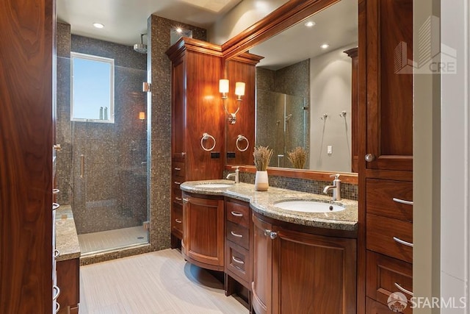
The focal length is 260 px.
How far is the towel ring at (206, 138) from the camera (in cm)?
311.9
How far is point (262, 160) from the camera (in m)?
2.324
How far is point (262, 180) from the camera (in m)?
2.276
